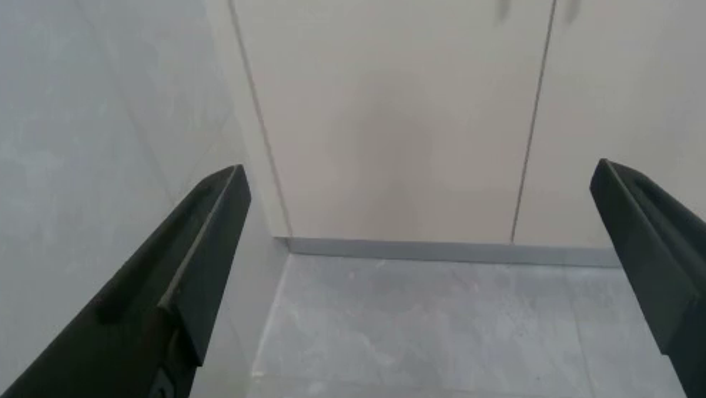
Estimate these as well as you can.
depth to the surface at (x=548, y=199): 0.737 m.
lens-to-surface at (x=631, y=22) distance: 0.536 m.
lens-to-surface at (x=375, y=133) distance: 0.691 m.
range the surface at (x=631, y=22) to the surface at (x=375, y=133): 0.361 m.
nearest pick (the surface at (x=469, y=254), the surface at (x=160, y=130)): The surface at (x=160, y=130).
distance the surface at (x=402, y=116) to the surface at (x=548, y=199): 0.284 m.
